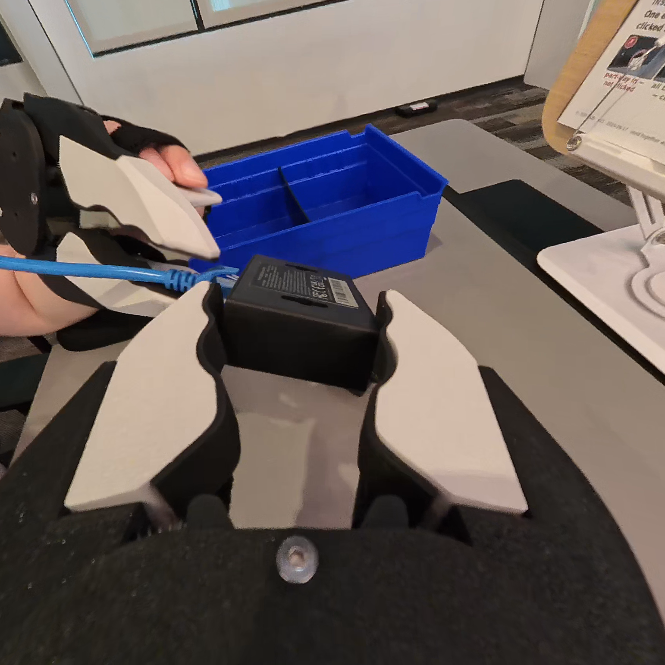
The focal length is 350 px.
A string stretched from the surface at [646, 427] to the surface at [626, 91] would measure 26.4 centimetres.
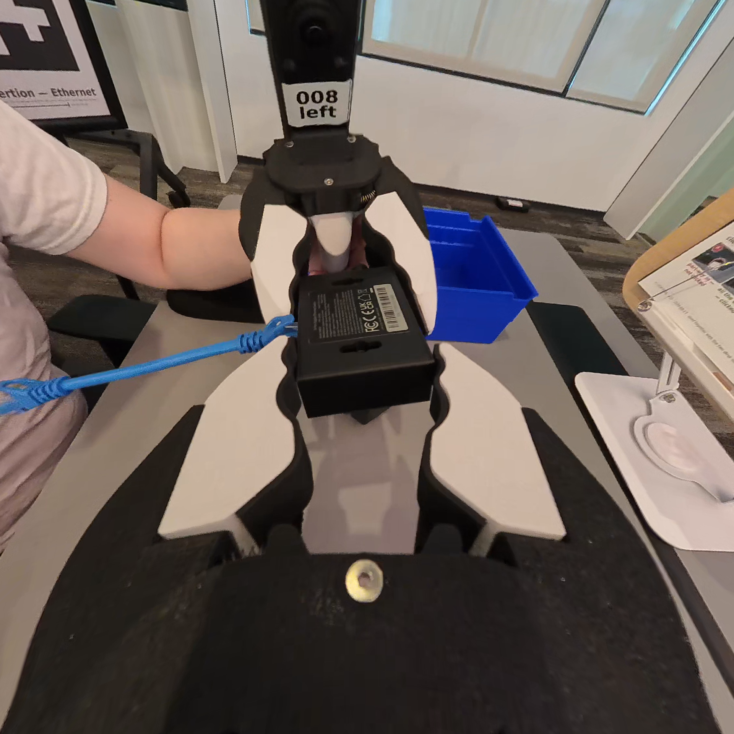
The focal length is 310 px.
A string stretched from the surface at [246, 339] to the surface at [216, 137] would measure 265.1 centimetres.
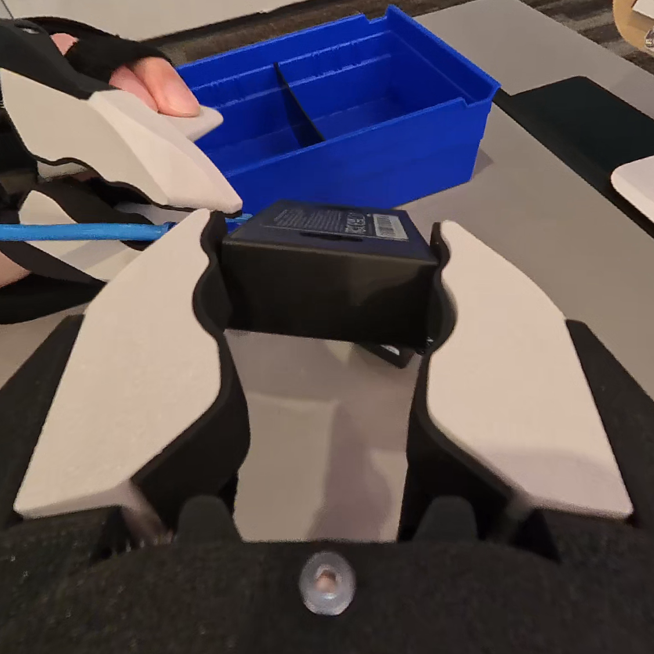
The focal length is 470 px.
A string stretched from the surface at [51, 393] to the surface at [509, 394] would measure 7.2 centimetres.
